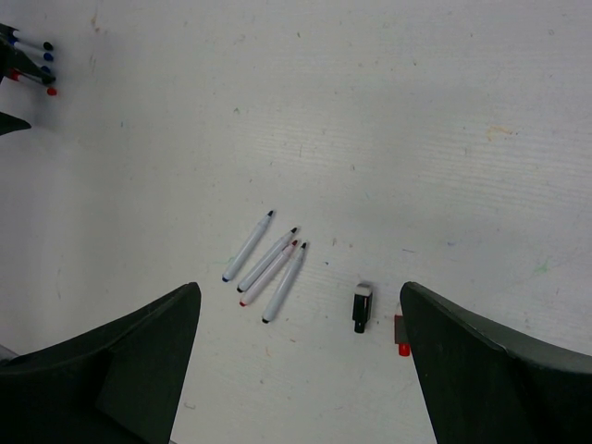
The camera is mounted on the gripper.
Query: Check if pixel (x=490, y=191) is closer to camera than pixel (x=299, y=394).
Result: yes
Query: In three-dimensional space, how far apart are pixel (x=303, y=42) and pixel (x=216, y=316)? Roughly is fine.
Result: It's about 11 inches.
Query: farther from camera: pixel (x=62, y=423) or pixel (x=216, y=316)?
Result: Pixel (x=216, y=316) is deeper.
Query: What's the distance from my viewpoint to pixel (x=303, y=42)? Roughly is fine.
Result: Approximately 12 inches.
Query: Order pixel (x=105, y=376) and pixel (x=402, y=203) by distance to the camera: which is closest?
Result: Pixel (x=105, y=376) is in front.
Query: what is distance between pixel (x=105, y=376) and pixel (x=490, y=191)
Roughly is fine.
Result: About 10 inches apart.
